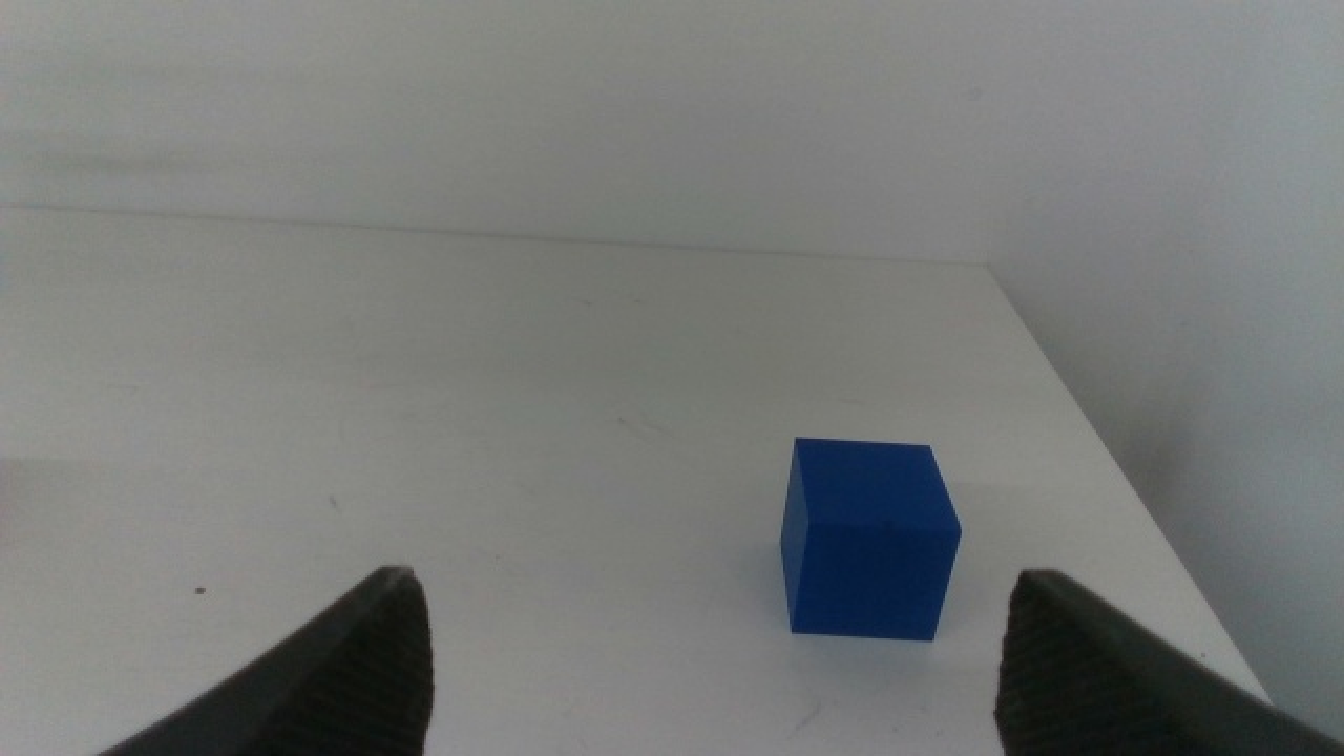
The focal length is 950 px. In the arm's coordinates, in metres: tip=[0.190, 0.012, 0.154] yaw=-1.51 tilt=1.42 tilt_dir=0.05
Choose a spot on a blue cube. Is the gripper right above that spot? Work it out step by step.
Blue cube: pixel (870, 534)
Spot straight below the gripper: below the image
Offset right in the image ≈ 0.067 m
Offset up in the image ≈ 0.162 m
Image right, in the arm's axes = (cos(yaw), sin(yaw)) = (cos(-1.51), sin(-1.51)) = (0.061, -0.998)
Image up, in the arm's axes = (-sin(yaw), cos(yaw)) = (0.998, 0.061)
Move = offset right × image right + offset up × image up = 0.067 × (0.061, -0.998) + 0.162 × (0.998, 0.061) = (0.166, -0.057) m
Target = tip + move = (0.190, 0.012) + (0.166, -0.057) = (0.356, -0.045) m
Length of the move = √(0.166² + (-0.057)²) = 0.176 m
Lined up (within 0.02 m)? 0.176 ≥ 0.02, so no
